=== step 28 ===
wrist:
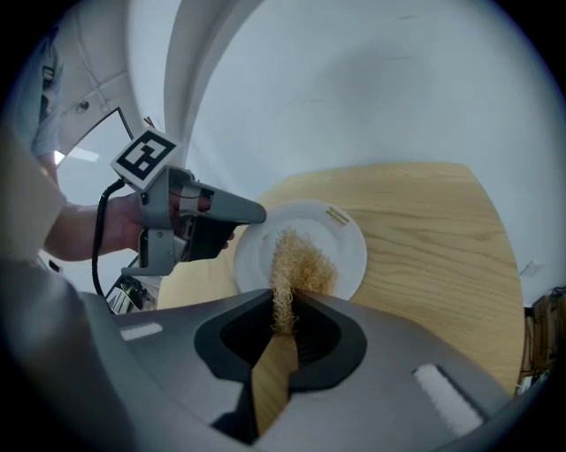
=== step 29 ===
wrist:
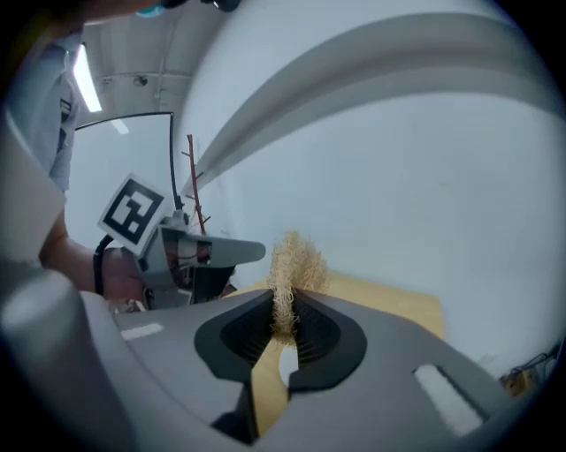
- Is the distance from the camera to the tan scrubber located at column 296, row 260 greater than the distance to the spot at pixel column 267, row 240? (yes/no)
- no
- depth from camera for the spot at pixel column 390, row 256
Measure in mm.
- approx. 361 millimeters
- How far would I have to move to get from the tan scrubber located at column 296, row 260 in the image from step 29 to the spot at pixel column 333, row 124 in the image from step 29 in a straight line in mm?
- approx. 497 millimeters
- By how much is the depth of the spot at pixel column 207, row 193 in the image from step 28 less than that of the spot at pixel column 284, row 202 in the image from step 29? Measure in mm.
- 508 millimeters
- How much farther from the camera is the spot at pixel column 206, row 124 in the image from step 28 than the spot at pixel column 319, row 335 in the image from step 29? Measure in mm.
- 564 millimeters
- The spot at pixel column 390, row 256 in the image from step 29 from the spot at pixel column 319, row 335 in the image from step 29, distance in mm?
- approx. 438 millimeters
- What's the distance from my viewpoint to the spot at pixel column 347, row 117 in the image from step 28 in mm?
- approx. 266 millimeters
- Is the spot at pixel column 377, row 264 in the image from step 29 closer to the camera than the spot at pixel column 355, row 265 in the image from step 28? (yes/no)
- no
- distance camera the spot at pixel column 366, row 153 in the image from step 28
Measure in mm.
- approx. 299 millimeters
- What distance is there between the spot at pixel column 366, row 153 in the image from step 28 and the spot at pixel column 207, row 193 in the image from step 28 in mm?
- approx. 378 millimeters
